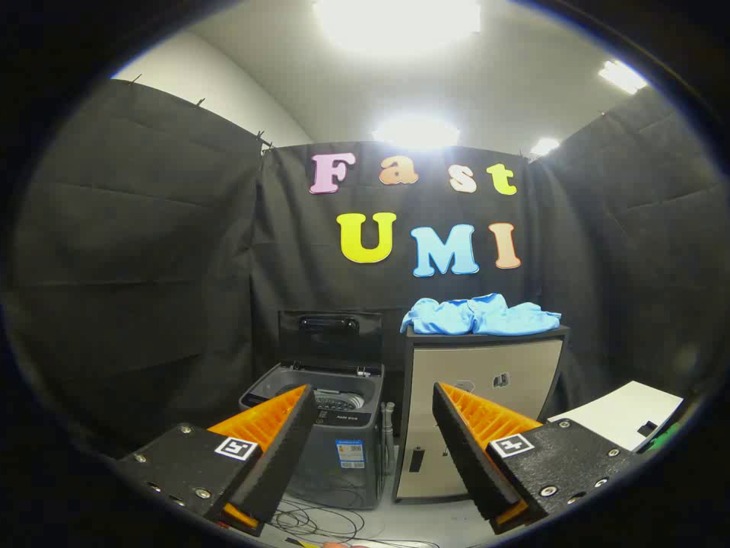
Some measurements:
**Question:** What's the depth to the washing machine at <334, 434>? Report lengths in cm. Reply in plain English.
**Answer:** The z-distance from the camera to the washing machine at <334, 434> is 42.8 cm.

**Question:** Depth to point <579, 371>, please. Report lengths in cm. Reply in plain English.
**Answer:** Looking through the camera, point <579, 371> is about 82.0 cm away.

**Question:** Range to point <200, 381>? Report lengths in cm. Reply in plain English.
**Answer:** Looking through the camera, point <200, 381> is about 76.3 cm away.

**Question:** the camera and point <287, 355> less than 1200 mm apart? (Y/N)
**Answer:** Y

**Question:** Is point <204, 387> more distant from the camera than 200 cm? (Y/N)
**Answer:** N

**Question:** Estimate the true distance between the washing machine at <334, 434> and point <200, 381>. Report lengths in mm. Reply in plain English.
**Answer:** Taking depth into account, the washing machine at <334, 434> and point <200, 381> are 706 mm apart.

